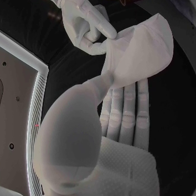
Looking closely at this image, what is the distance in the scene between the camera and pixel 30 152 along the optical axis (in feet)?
2.549

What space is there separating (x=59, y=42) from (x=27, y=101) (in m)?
0.986

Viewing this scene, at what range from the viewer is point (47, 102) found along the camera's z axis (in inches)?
42.17

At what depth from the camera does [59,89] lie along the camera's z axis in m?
0.955

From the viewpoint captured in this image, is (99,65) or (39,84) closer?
(99,65)

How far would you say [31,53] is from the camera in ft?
3.308

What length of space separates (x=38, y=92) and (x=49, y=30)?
88.0 cm

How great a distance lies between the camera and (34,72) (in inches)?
42.46

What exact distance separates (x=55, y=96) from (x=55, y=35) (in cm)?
80.7

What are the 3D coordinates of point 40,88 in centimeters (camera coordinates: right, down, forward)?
(-107.7, -15.6, 116.9)

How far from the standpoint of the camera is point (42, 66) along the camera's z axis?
48.91 inches

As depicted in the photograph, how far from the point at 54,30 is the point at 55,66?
1.799 feet

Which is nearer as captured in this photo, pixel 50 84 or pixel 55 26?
pixel 55 26

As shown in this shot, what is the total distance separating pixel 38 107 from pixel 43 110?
12.0 cm

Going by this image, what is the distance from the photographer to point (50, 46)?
3.509ft

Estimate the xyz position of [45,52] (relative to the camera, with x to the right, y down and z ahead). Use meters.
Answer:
(-0.981, -0.715, 1.129)

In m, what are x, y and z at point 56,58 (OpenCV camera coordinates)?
(-0.804, -0.631, 1.263)

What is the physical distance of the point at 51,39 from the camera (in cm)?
96.5

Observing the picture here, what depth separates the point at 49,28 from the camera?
32.10 inches

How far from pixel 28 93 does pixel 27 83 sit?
13.8cm
